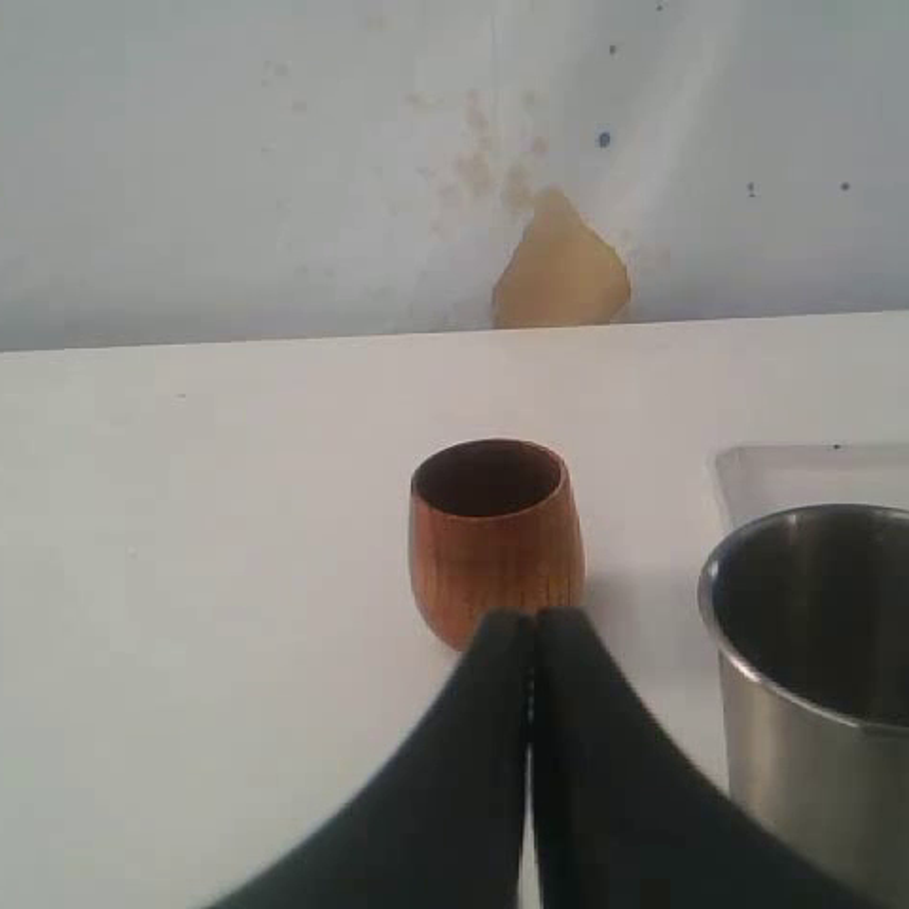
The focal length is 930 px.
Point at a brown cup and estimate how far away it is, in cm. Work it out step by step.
Position in the image: (495, 538)
Edge pixels: (410, 556), (579, 522)
Apparent span = sqrt((579 - 410)**2 + (556 - 522)**2) = 172 px
Physical span ~ 7.0 cm
Distance from the camera = focal length * physical span / apparent span = 930 * 7.0 / 172 = 37.8 cm
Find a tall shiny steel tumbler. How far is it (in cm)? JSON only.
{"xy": [900, 654], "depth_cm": 31.8}
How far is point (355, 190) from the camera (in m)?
0.674
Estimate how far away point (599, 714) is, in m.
0.087
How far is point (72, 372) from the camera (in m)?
0.684
